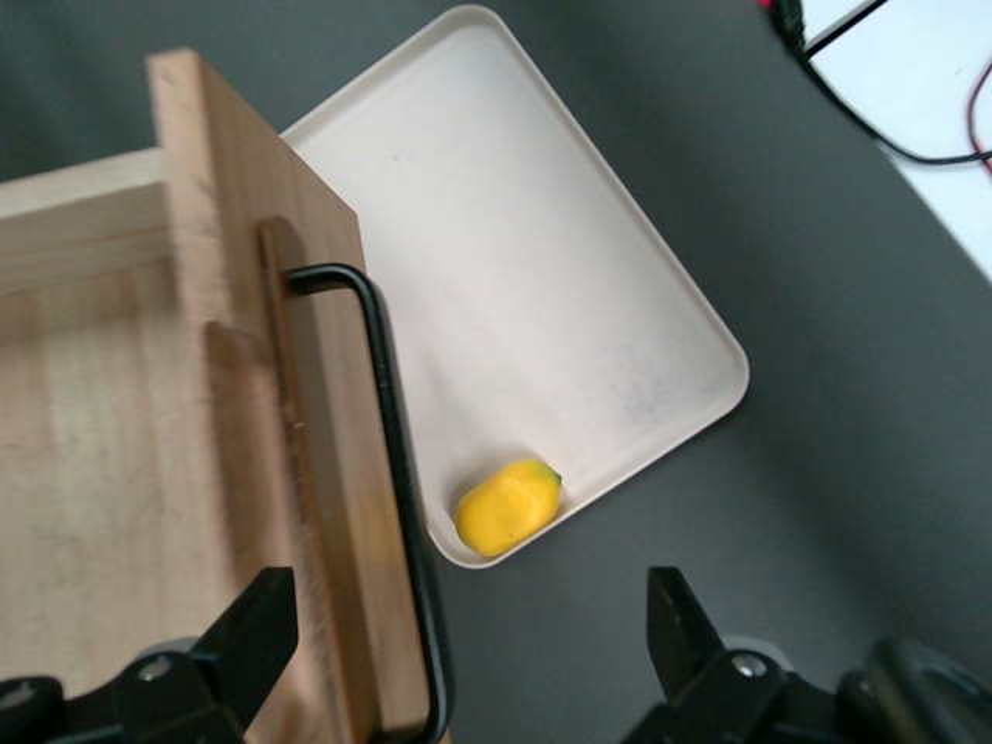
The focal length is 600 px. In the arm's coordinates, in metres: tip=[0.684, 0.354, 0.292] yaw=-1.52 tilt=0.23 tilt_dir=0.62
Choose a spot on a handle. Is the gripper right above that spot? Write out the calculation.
Handle: pixel (396, 465)
Where the gripper would land: (541, 473)
Gap right in the image ≈ -0.029 m
Gap up in the image ≈ 0.026 m
Image right, in the arm's axes = (cos(yaw), sin(yaw)) = (cos(-1.52), sin(-1.52)) = (0.051, -0.999)
Image up, in the arm's axes = (-sin(yaw), cos(yaw)) = (0.999, 0.051)
Move = gap right · image right + gap up · image up = -0.029 · (0.051, -0.999) + 0.026 · (0.999, 0.051) = (0.024, 0.030) m
Goal = tip + move = (0.684, 0.354) + (0.024, 0.030) = (0.708, 0.384) m
Length of the move = √(0.024² + 0.030²) = 0.038 m
Lined up (within 0.02 m)? 0.038 ≥ 0.02, so no
